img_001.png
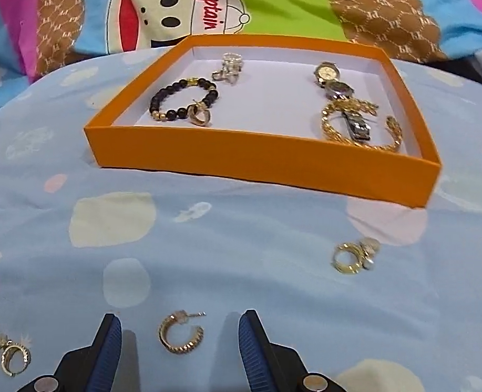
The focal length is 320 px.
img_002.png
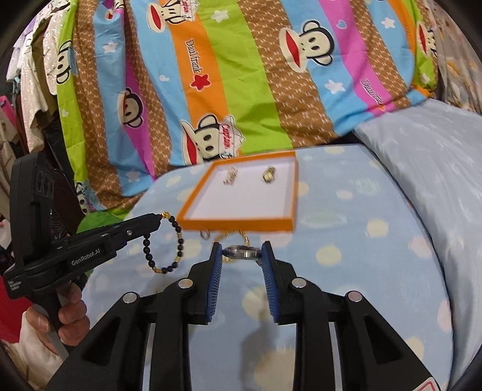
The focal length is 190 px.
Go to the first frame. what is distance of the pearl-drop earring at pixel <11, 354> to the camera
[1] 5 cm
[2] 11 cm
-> [2]
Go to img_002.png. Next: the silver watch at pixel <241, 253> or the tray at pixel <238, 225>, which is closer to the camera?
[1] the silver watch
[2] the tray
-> [1]
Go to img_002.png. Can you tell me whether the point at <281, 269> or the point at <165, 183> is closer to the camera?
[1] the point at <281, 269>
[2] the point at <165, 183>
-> [1]
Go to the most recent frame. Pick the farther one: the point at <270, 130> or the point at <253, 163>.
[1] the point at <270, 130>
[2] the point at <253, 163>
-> [1]
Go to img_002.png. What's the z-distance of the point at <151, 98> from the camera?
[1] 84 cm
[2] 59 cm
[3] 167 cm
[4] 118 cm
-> [2]
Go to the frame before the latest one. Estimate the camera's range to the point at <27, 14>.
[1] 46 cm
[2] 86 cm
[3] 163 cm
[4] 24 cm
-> [1]
